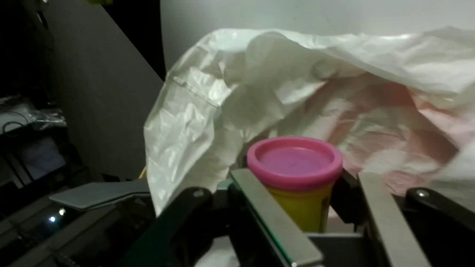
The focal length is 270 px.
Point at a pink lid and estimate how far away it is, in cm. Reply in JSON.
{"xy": [295, 163], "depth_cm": 14.5}
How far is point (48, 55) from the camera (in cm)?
325.1
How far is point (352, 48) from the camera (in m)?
0.217
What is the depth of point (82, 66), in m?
2.886
